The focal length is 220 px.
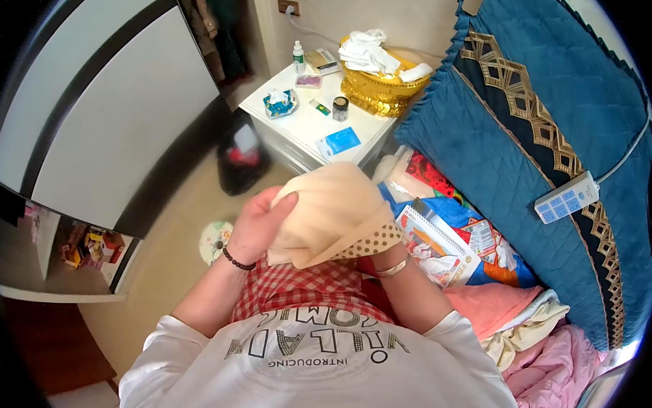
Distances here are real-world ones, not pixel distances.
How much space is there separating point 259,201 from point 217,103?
889mm

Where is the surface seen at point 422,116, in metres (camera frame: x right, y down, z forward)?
(0.259, -0.236, 0.527)

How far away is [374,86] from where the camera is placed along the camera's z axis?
1.899 ft

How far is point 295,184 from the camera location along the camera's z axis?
29.6cm

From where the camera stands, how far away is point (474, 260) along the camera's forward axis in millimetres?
567

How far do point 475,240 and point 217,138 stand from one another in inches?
45.56

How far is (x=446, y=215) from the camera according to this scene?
60.2cm

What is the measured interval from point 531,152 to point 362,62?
0.492m

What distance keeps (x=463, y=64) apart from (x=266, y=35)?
2.958 feet

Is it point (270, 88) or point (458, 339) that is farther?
point (270, 88)

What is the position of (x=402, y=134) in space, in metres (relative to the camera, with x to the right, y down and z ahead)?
(0.235, -0.215, 0.632)

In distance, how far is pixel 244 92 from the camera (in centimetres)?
110.2

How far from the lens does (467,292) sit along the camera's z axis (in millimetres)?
456

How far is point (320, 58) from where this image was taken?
730mm

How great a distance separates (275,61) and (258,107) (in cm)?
50.3

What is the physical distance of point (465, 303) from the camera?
427mm

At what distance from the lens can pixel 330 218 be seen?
293mm

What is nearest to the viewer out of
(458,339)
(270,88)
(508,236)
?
(458,339)

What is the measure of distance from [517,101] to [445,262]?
46.1 centimetres

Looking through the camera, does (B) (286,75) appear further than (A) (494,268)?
Yes

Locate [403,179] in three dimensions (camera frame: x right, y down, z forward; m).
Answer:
(0.230, -0.072, 0.633)

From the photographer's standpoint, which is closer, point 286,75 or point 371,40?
point 371,40

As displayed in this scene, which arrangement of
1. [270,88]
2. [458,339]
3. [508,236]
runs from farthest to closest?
[270,88]
[508,236]
[458,339]
